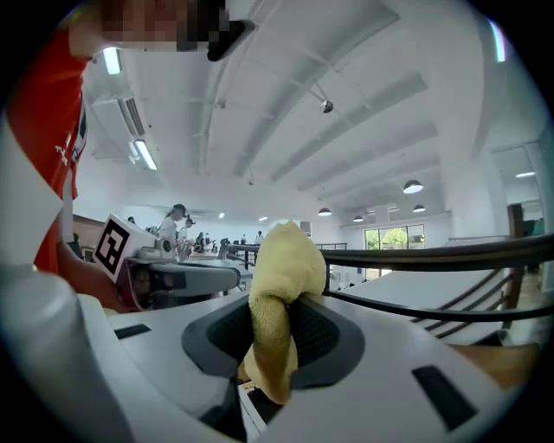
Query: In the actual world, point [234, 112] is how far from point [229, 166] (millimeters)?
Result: approx. 1929 mm
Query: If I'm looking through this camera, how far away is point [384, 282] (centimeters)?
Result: approx. 139.9 cm
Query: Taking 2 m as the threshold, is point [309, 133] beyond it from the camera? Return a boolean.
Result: true
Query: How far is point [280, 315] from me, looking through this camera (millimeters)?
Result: approx. 80 mm
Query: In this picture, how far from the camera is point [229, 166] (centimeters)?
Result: approx. 383.6 cm
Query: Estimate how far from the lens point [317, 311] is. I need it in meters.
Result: approx. 0.066 m
